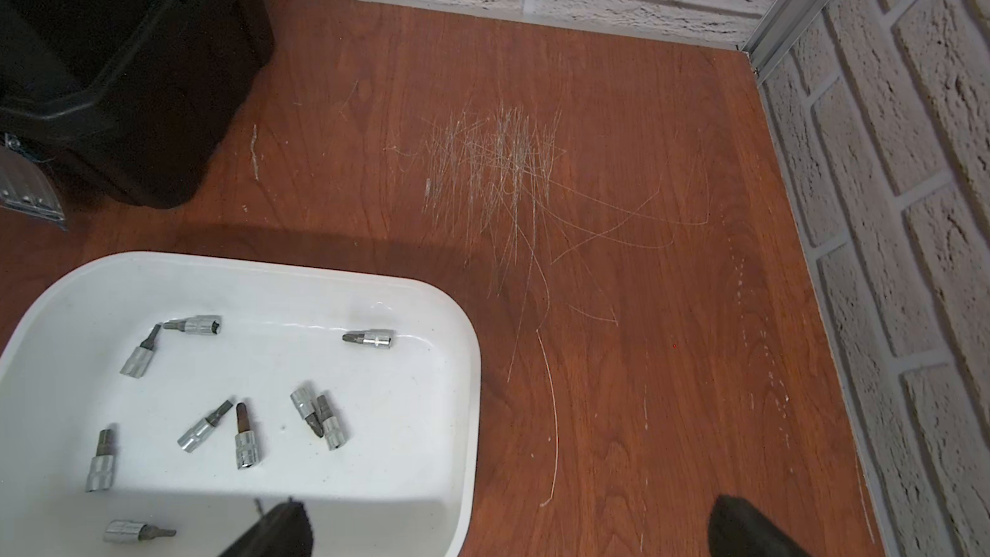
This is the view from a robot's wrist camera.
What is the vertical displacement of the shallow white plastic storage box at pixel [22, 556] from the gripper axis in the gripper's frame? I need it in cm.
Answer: 12.2 cm down
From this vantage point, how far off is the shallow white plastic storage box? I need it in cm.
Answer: 21.4 cm
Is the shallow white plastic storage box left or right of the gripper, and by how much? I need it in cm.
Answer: 24.7 cm to the left
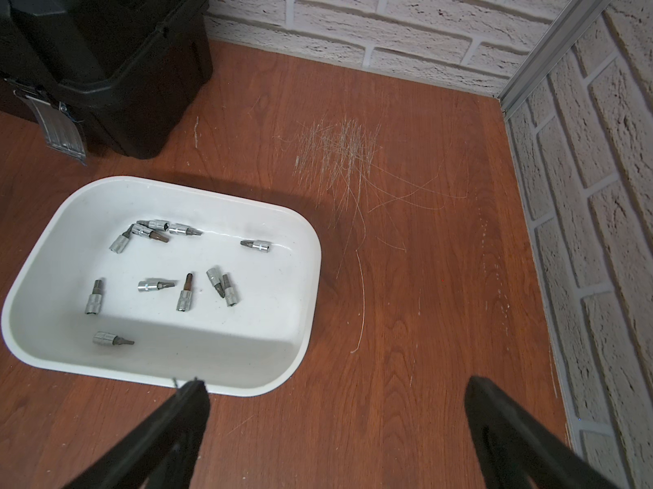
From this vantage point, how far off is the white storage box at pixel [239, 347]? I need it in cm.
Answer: 28.7 cm
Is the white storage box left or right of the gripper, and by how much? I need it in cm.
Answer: 10.6 cm to the left
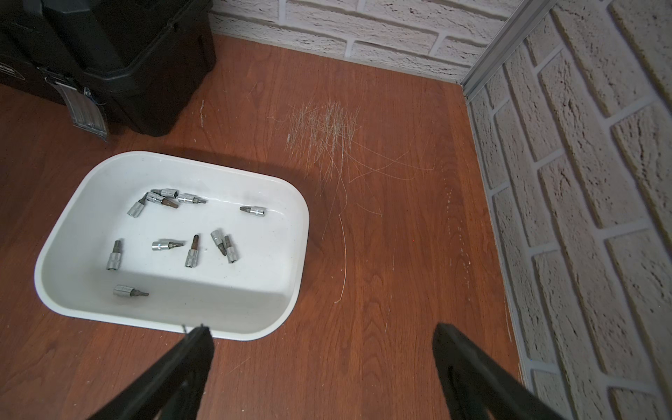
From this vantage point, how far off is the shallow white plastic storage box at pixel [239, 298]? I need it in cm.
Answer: 28.7 cm
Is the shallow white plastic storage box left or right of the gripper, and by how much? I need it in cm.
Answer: 10.6 cm to the left
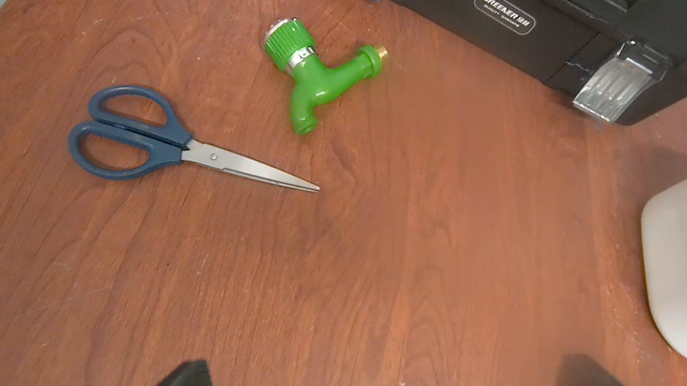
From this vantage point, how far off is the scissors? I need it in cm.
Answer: 26.8 cm
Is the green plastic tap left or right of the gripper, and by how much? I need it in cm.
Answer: 5.1 cm to the left
